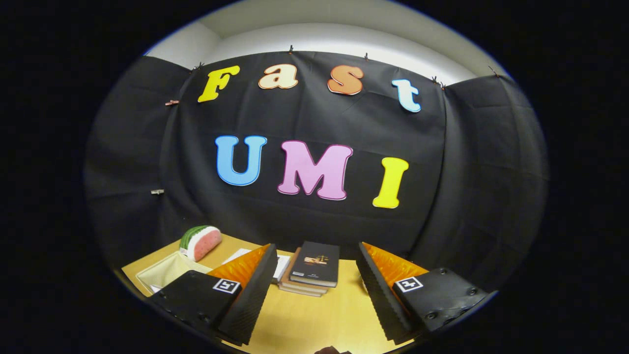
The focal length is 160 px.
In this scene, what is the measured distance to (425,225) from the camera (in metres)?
0.863

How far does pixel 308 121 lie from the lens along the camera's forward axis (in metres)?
0.749

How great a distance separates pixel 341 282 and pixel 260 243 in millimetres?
587

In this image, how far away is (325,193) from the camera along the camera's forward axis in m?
0.836

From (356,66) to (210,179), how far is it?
1179mm

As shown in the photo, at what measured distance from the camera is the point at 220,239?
719mm

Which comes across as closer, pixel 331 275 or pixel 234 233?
pixel 331 275

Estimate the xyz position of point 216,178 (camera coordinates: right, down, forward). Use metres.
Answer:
(-0.627, -0.037, 0.851)

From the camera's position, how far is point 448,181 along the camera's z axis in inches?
29.88

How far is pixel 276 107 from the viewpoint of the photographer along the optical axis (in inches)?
29.05

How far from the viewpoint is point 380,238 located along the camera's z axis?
88.4cm

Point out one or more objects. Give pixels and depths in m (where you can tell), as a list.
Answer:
- watermelon slice (200, 242): 0.543 m
- light wooden table (314, 319)
- black cloth wall (314, 216): 0.865 m

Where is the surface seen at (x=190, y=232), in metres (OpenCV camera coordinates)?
(-0.614, 0.268, 0.557)

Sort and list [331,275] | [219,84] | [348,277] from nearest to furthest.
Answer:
[331,275] → [348,277] → [219,84]

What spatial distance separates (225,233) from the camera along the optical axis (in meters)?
0.897

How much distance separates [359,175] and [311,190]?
0.263 m

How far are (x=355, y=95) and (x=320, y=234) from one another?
0.900 m

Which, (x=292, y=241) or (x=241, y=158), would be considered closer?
(x=241, y=158)
